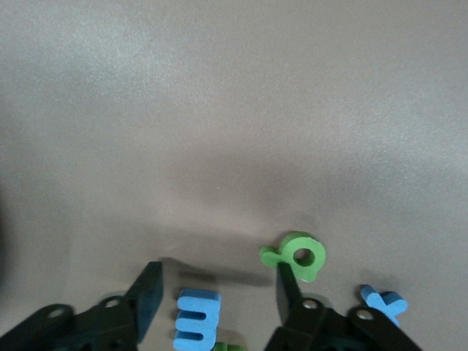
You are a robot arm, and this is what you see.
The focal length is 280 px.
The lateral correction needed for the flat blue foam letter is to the left.
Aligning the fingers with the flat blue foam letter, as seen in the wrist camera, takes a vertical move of 0.019 metres down.
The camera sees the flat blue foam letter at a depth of 0.160 metres.
